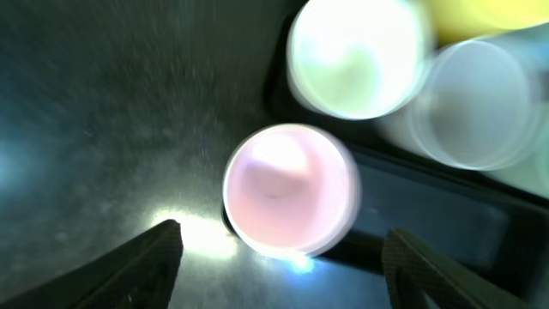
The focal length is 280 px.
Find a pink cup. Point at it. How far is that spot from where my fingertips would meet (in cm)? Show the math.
Where the fingertips would meet: pixel (269, 258), depth ≈ 9.6 cm
Pink cup: pixel (286, 226), depth ≈ 18.1 cm
Ahead = object depth - fingertip depth = 18.1 - 9.6 = 8.5 cm
Right of the fingertips ≈ 1.2 cm
Down from the fingertips ≈ 1.0 cm
Distance = √(ahead² + right² + down²) = √(8.5² + 1.2² + 1.0²) = 8.6 cm
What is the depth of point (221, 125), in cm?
25.6
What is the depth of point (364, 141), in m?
0.262
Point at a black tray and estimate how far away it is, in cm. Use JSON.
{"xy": [481, 220], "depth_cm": 27.1}
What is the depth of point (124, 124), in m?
0.250
